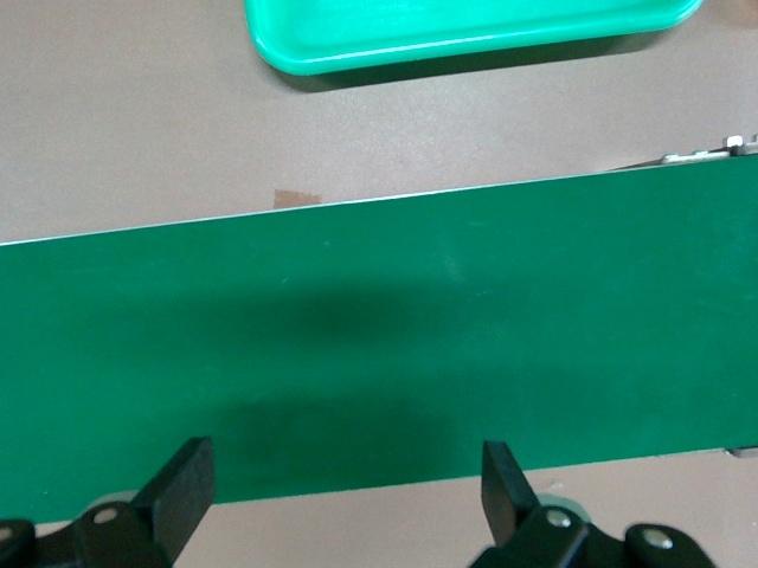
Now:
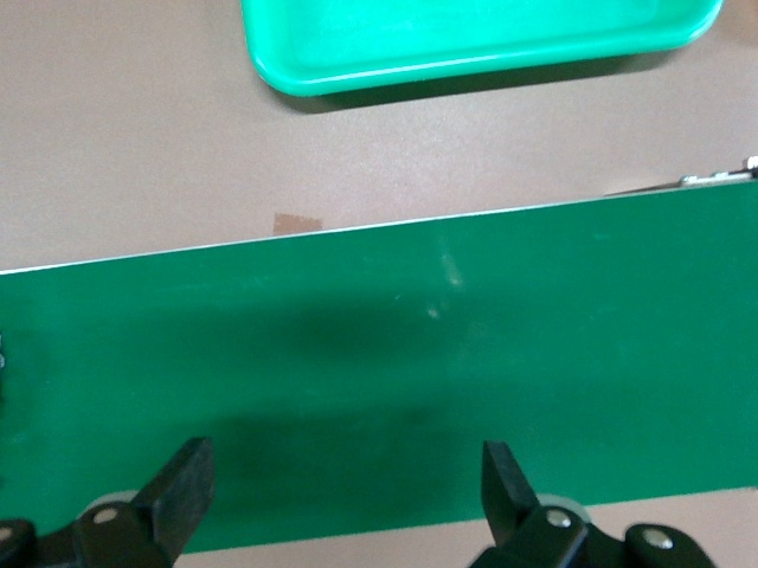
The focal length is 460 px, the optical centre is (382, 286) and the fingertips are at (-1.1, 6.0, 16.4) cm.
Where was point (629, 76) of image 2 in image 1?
[619, 57]
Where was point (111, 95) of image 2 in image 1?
[116, 73]
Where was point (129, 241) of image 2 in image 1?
[136, 216]
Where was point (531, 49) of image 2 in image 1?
[523, 29]
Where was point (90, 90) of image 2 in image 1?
[95, 68]
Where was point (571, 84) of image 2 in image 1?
[562, 65]
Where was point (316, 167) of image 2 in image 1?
[315, 145]
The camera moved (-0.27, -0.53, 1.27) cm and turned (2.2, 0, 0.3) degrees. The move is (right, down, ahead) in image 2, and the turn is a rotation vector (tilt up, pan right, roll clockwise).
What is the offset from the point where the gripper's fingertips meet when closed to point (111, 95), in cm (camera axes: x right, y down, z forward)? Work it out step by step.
Match in image 1: (116, 73)
Lens distortion: small
With the camera's turn undone = (116, 73) rotated by (-2.2, 0, -0.3) degrees = (119, 95)
Parallax in x = 119 - 111 = 8 px, too small to triangulate
Estimated depth ~ 26.8 cm
Right of the camera ~ -16.0 cm
Down from the camera ~ -11.3 cm
From the fingertips = (right, down, depth) - fingertips = (-16.0, -11.3, 26.8) - (-1.1, 6.0, 16.4) = (-14.9, -17.3, 10.4) cm
Would the fingertips close on that exact spot? no
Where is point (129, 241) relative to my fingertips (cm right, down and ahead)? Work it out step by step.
Match in image 1: (136, 216)
Lens distortion: small
With the camera's turn undone = (136, 216) rotated by (-2.2, 0, -0.3) degrees = (137, 235)
Parallax in x = 137 - 129 = 8 px, too small to triangulate
Estimated depth ~ 27.9 cm
Right of the camera ~ -15.5 cm
Down from the camera ~ -2.7 cm
From the fingertips = (right, down, depth) - fingertips = (-15.5, -2.7, 27.9) - (-1.1, 6.0, 16.4) = (-14.4, -8.7, 11.5) cm
Would the fingertips close on that exact spot? no
